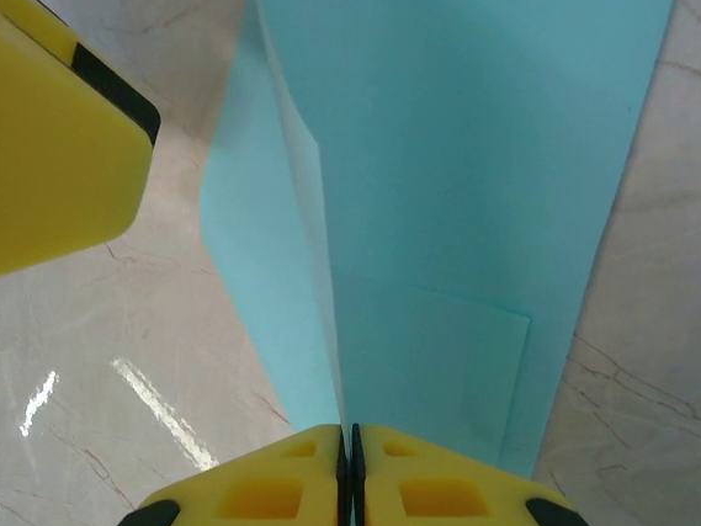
- larger camera distance point [97, 511] or point [249, 429]: Point [97, 511].
- line length point [97, 511] to point [170, 133]: 124 millimeters.
- 3D dist point [292, 270] to point [350, 180]: 26 millimeters.
- closer to camera (point [170, 133] vs point [350, 180]): Point [350, 180].
- point [292, 270] vs point [668, 54] nearer camera: Point [668, 54].
- estimated depth of point [376, 479]: 67 millimeters.
